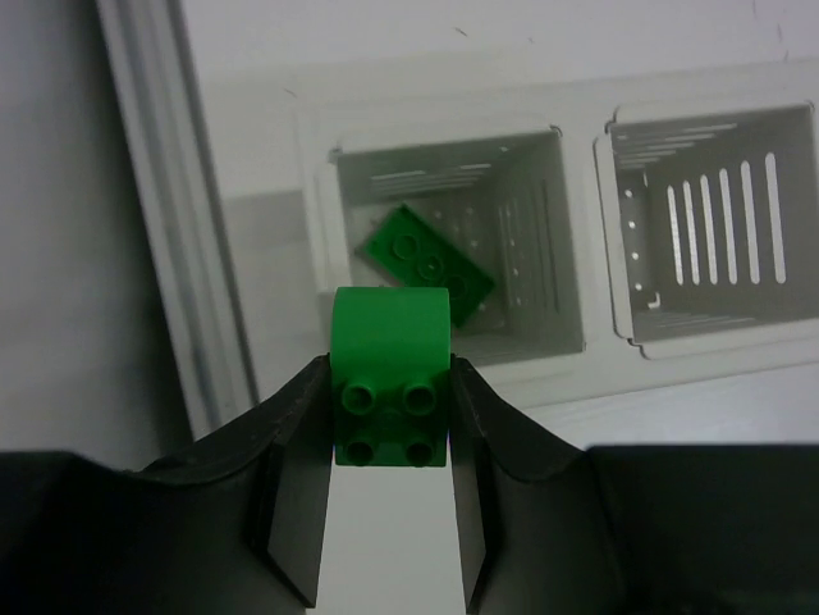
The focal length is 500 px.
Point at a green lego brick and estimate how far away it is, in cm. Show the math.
Position in the image: (390, 332)
Opposite edges: (390, 288), (390, 465)
Apparent size = 465 - 288 = 177 px
Real size ≈ 4.9 cm
Distance from the camera = focal length · real size / apparent size = 500 · 4.9 / 177 = 13.8 cm
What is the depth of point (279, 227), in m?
0.284
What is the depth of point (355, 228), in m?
0.265
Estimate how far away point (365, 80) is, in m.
0.286
